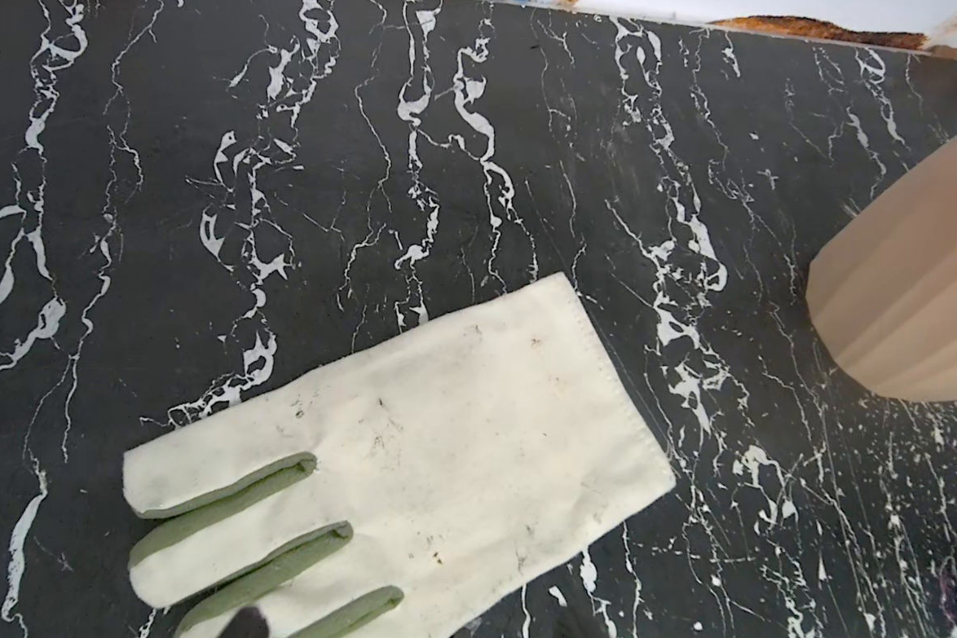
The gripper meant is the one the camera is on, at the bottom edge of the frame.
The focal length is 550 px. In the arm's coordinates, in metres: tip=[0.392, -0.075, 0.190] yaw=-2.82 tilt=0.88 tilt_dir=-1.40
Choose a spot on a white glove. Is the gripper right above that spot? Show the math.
White glove: pixel (382, 493)
Where the gripper would land: (351, 598)
Error right in the picture ≈ 0.013 m
Error up in the picture ≈ 0.043 m
Picture right, in the arm's axes = (cos(yaw), sin(yaw)) = (cos(-2.82), sin(-2.82)) = (-0.949, -0.316)
Picture up, in the arm's axes = (-sin(yaw), cos(yaw)) = (0.316, -0.949)
Move = error right × picture right + error up × picture up = 0.013 × (-0.949, -0.316) + 0.043 × (0.316, -0.949) = (0.001, -0.045) m
Goal = tip + move = (0.392, -0.075) + (0.001, -0.045) = (0.393, -0.120) m
Length of the move = √(0.001² + (-0.045)²) = 0.045 m
Lined up (within 0.02 m)? 0.045 ≥ 0.02, so no
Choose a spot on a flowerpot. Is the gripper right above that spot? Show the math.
Flowerpot: pixel (942, 316)
Where the gripper would land: (351, 598)
Error right in the picture ≈ 0.280 m
Error up in the picture ≈ 0.117 m
Picture right, in the arm's axes = (cos(yaw), sin(yaw)) = (cos(-2.82), sin(-2.82)) = (-0.949, -0.316)
Picture up, in the arm's axes = (-sin(yaw), cos(yaw)) = (0.316, -0.949)
Move = error right × picture right + error up × picture up = 0.280 × (-0.949, -0.316) + 0.117 × (0.316, -0.949) = (-0.229, -0.200) m
Goal = tip + move = (0.392, -0.075) + (-0.229, -0.200) = (0.163, -0.275) m
Length of the move = √((-0.229)² + (-0.200)²) = 0.304 m
Lined up (within 0.02 m)? 0.304 ≥ 0.02, so no
